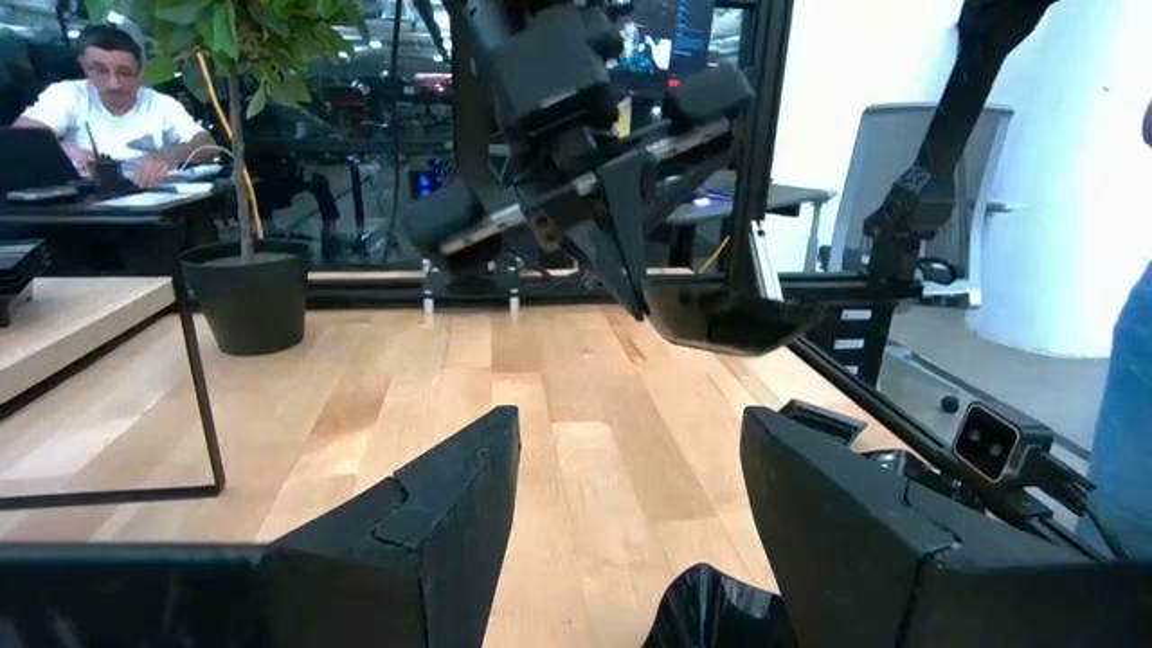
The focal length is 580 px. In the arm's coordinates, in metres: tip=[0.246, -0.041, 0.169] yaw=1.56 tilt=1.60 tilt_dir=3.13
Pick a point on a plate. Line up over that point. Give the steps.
Plate: pixel (722, 323)
Spot straight below the gripper: below the image
Offset right in the image ≈ 0.056 m
Offset up in the image ≈ 0.161 m
Image right, in the arm's axes = (cos(yaw), sin(yaw)) = (cos(1.56), sin(1.56)) = (0.011, 1.000)
Image up, in the arm's axes = (-sin(yaw), cos(yaw)) = (-1.000, 0.011)
Move = offset right × image right + offset up × image up = 0.056 × (0.011, 1.000) + 0.161 × (-1.000, 0.011) = (-0.160, 0.058) m
Target = tip + move = (0.246, -0.041) + (-0.160, 0.058) = (0.086, 0.017) m
Distance to move = √((-0.160)² + 0.058²) = 0.170 m
Already lined up (within 0.02 m)? 0.170 ≥ 0.02, so no
